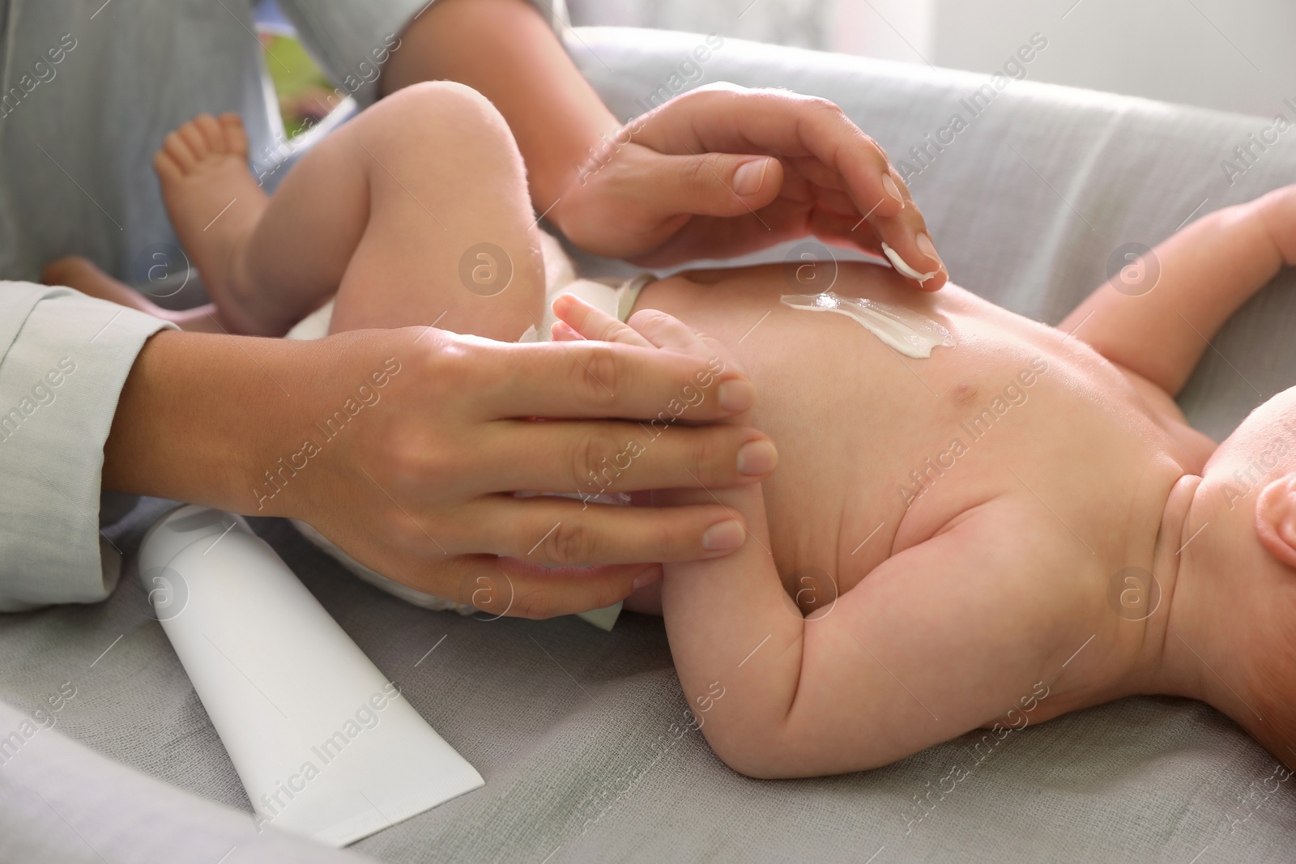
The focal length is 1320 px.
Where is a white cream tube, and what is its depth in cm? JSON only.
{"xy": [291, 687], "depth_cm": 38.0}
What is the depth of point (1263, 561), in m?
0.373
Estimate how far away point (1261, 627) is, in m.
0.370
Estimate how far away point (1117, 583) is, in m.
0.389
